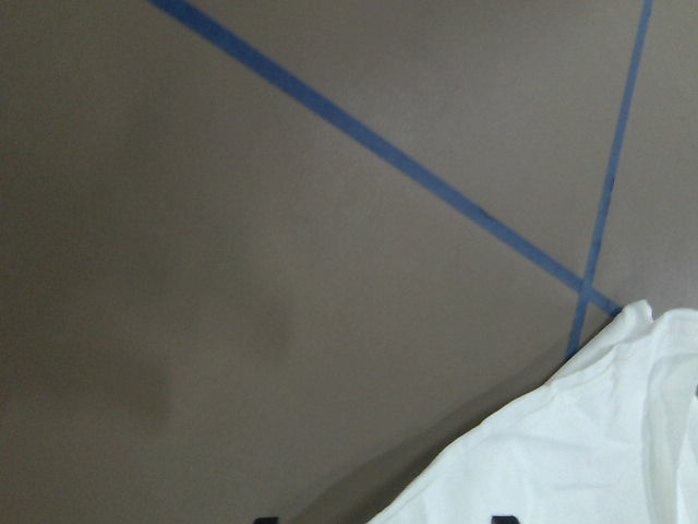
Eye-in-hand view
Query: What distance separates the spot at (364, 435) from the camera? Measure in cm. No need to be exact.
Result: The camera is 23cm from the spot at (364, 435).
Query: What's the 3D distance the spot at (506, 439) to the spot at (527, 332)? Measure in cm. No need to be exact.
Result: Just about 6cm.
Query: Work out how far the spot at (346, 236) is from the camera's viewpoint. Measure in cm. No need to be exact.
Result: Close to 23cm.
Query: What's the depth to the spot at (557, 409)? Measure in cm. No need to be exact.
Result: I'd say 29cm.
Query: Estimate the true distance between the spot at (364, 435) and the spot at (346, 236). Measure in cm. No need to be exact.
Result: It's about 9cm.
Query: distance from camera to the spot at (461, 261)? Measure in cm. No need to be exact.
Result: Close to 26cm.
